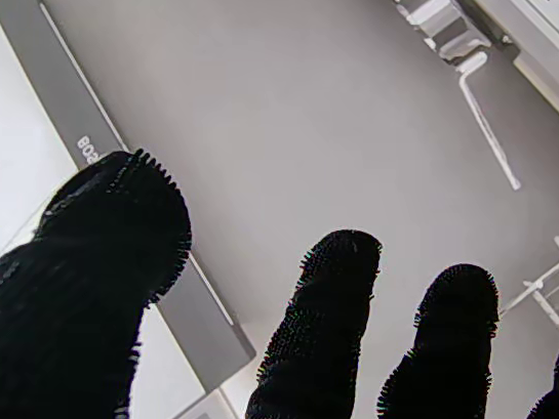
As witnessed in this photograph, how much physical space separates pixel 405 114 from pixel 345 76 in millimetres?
69

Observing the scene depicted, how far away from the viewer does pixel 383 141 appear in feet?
1.576

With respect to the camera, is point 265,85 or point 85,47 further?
point 85,47

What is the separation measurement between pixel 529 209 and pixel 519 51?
14.0 centimetres

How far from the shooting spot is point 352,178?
484mm

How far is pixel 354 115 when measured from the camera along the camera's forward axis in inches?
19.50

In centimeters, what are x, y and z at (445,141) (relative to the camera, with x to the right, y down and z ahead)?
(14.2, -5.7, 46.0)

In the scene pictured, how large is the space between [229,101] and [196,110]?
34 millimetres

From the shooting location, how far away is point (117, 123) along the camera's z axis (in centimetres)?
58.3

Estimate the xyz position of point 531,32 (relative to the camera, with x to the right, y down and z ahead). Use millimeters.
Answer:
(218, -154, 452)

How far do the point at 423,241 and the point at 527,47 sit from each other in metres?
0.191

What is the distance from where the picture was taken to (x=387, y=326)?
45.1cm

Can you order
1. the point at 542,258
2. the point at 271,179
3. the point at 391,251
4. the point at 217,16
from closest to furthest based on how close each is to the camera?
1. the point at 542,258
2. the point at 391,251
3. the point at 271,179
4. the point at 217,16

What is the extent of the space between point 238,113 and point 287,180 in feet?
0.280

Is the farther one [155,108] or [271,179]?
[155,108]

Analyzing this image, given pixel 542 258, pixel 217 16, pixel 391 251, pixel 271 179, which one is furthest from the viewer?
pixel 217 16

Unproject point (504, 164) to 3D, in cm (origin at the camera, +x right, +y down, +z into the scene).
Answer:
(18.6, -3.7, 44.0)

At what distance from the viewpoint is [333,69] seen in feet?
1.681

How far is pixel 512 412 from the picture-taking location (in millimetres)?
407

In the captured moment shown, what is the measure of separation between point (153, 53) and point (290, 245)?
0.816 ft

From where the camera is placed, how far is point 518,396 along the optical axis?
40.6 centimetres

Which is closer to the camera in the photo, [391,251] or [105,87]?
[391,251]

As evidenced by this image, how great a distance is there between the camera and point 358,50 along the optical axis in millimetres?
507
